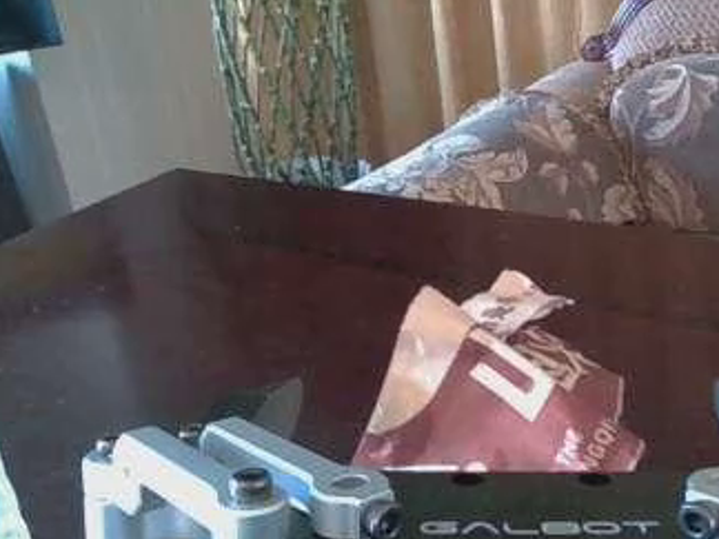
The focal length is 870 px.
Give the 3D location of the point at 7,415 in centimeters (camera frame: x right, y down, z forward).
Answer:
(-13.4, 5.5, 35.7)

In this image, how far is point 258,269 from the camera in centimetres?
44.4

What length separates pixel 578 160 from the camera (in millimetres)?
1280

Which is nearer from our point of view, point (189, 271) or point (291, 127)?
point (189, 271)

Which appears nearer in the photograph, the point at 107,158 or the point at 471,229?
the point at 471,229

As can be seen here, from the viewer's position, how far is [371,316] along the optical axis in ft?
1.244

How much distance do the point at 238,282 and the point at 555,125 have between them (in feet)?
3.246

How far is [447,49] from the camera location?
242.1 centimetres

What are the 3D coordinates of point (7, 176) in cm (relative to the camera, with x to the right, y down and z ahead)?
(-97.3, -26.6, 254.0)

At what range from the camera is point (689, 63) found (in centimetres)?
124.9

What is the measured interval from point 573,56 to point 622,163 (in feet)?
3.422

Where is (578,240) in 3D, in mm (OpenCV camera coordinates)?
(104, -14, 407)

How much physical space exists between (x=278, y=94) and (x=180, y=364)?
1.671 m

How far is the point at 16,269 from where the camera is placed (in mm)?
491

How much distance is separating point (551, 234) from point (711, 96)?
36.85 inches

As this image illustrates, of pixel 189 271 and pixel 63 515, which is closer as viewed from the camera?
pixel 63 515

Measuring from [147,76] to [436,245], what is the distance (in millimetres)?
2374

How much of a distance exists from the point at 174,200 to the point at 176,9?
2287 mm

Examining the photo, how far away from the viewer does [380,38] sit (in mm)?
2574

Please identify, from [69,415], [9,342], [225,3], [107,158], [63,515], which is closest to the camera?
[63,515]

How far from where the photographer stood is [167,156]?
2.709 meters

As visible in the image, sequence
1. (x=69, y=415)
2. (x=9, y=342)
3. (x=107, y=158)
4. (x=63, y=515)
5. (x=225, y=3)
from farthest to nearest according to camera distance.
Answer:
(x=107, y=158)
(x=225, y=3)
(x=9, y=342)
(x=69, y=415)
(x=63, y=515)

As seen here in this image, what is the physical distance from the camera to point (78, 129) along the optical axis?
2.508m
